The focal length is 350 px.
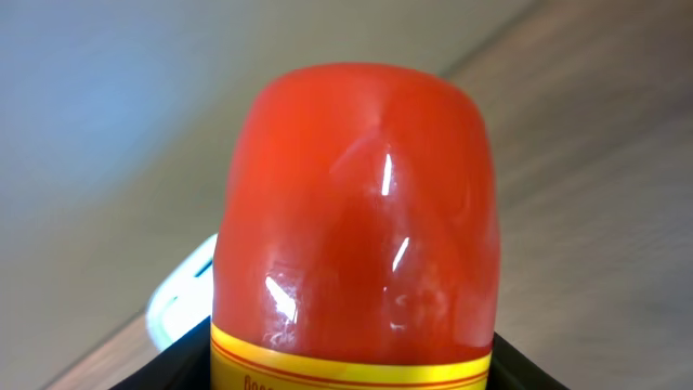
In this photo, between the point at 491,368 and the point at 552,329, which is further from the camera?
the point at 552,329

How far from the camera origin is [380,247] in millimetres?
63

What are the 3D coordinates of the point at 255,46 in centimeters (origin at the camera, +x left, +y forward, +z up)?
(4.4, 17.3, 7.3)

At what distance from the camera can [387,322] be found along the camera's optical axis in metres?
0.061

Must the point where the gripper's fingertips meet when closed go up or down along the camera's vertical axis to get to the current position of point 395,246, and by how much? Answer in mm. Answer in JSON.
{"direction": "up", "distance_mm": 25}

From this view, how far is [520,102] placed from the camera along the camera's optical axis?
24.6 cm

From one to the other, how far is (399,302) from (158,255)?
0.859ft

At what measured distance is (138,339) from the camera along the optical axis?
0.318 m

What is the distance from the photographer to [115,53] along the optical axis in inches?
5.68

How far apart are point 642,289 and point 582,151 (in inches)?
3.42

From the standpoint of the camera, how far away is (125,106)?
0.164 m

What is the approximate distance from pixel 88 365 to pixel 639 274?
44.9 cm

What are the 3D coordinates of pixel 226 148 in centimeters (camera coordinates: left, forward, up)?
(7.3, 22.1, 2.8)

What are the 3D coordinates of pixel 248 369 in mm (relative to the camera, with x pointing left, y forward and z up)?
(17, 62, -31)

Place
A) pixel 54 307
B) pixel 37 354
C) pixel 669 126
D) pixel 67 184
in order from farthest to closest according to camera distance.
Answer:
pixel 37 354 → pixel 54 307 → pixel 669 126 → pixel 67 184

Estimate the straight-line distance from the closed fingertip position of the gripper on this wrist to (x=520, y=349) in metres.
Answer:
0.162

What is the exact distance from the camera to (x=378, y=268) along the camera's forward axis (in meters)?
0.062

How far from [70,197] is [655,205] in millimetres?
329

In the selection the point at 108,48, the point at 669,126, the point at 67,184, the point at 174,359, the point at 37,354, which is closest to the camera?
the point at 174,359

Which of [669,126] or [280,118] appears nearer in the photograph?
[280,118]

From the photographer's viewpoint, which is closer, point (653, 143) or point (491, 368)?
point (491, 368)

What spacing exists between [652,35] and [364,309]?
0.285 metres

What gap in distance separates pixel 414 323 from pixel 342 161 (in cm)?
3.2

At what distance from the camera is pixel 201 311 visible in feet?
0.648

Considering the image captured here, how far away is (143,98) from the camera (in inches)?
6.53

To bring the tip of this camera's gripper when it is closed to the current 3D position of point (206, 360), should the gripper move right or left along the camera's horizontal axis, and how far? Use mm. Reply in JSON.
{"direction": "left", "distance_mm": 28}

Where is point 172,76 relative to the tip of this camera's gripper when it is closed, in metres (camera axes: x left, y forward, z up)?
(0.080, 0.070, 0.090)
